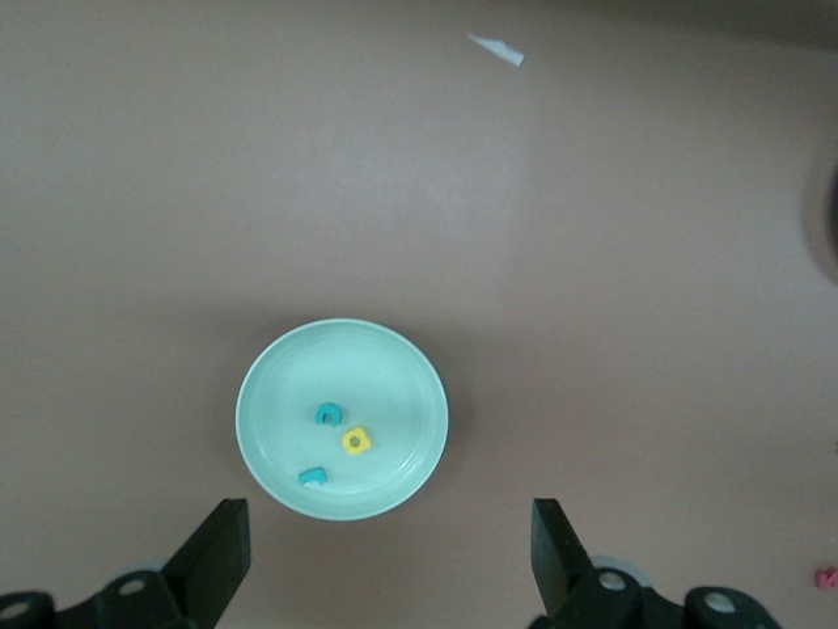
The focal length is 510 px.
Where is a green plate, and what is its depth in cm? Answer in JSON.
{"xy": [356, 366], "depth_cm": 49.1}
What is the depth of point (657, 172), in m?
0.492
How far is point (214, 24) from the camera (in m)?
0.439
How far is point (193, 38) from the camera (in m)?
0.440
